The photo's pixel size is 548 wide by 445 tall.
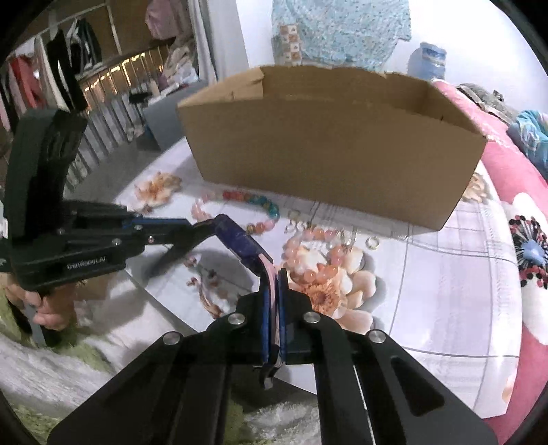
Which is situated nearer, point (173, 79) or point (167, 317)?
point (167, 317)

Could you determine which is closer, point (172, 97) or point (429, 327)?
point (429, 327)

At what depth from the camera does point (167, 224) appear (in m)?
0.163

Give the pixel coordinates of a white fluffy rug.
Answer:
(86,370)

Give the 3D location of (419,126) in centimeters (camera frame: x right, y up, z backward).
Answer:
(11.0, 7.5, -11.5)

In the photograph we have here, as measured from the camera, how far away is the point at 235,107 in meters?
0.176

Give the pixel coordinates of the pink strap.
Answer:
(271, 274)

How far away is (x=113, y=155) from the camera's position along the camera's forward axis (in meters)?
1.762

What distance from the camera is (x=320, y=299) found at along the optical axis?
0.161 meters

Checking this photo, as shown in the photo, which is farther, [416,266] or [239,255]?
[416,266]

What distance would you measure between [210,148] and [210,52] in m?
1.867

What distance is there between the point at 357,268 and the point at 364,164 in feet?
0.303

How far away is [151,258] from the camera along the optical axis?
21.2cm

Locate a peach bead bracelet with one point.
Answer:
(308, 264)

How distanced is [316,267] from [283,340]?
0.116 meters

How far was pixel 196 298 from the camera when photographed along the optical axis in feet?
0.578

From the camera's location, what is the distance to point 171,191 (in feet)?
0.936

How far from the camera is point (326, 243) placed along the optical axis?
0.194 meters

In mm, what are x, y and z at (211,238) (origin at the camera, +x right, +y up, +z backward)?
(-64, -13, -219)

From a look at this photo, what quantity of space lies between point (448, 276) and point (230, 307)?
201mm

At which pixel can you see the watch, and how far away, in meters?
[240, 243], 0.141 meters
